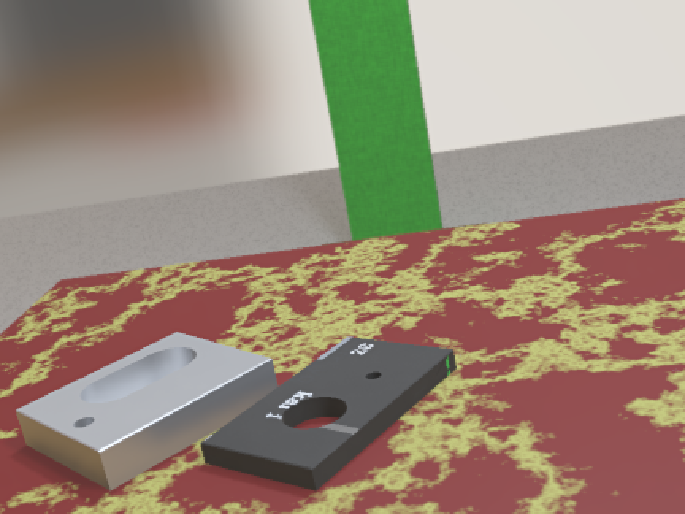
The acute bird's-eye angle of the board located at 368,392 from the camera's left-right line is 55 degrees.
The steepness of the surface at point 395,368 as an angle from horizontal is 0 degrees.
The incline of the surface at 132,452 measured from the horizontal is 90 degrees.
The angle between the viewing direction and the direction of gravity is 72 degrees.
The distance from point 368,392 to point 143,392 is 9.7 cm.
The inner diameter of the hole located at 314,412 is 2.7 cm.
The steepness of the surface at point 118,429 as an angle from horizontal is 1 degree.
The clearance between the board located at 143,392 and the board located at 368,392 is 0.8 cm.
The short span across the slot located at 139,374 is 2.9 cm.
